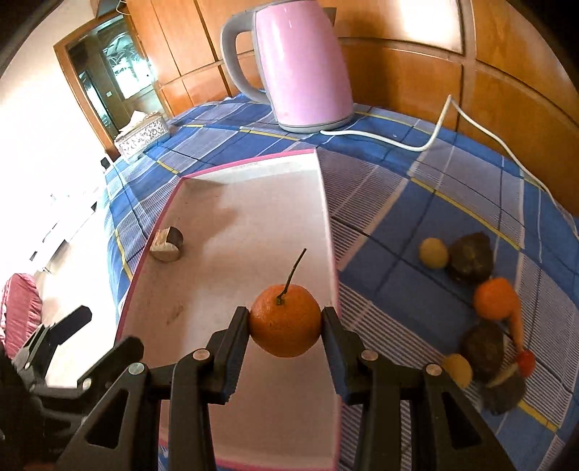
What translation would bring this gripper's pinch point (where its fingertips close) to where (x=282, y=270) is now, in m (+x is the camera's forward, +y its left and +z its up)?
(0.058, 0.004, 0.022)

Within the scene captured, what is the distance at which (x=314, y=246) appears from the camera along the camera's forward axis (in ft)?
0.64

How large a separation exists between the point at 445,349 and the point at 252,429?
0.496 feet

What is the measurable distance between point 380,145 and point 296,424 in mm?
333

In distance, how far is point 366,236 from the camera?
193 millimetres

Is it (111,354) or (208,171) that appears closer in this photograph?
(111,354)

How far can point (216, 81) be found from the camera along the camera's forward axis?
64.4 cm

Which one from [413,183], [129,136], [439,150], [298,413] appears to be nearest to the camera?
[298,413]

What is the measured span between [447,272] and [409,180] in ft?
0.40

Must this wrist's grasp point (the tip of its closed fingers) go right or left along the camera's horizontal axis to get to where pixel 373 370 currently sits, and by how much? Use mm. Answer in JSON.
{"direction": "right", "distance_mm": 30}

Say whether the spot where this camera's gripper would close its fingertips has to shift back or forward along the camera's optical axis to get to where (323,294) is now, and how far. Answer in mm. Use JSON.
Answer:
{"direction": "forward", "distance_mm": 36}

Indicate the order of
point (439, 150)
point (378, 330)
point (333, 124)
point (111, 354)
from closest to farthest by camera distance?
point (111, 354)
point (378, 330)
point (439, 150)
point (333, 124)

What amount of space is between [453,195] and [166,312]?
1.100 ft

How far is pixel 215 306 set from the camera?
0.18 meters

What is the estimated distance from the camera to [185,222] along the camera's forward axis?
25.6cm

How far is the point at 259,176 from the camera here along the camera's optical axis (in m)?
0.27

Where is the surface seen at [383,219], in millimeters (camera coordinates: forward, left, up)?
(201, -95, 33)

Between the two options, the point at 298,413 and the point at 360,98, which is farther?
the point at 360,98

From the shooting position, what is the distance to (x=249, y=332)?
0.11 meters

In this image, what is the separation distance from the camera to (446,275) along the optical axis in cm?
15.6

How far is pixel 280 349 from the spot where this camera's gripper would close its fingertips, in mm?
27

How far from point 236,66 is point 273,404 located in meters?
0.44

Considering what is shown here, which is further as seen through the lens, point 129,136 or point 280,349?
point 129,136

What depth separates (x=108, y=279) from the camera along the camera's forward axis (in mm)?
265

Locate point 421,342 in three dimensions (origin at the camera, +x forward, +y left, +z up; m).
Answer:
(0.132, -0.101, -0.066)

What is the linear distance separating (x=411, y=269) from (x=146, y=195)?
1.397 ft

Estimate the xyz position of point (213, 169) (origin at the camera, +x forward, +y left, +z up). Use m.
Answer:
(0.270, 0.095, 0.111)
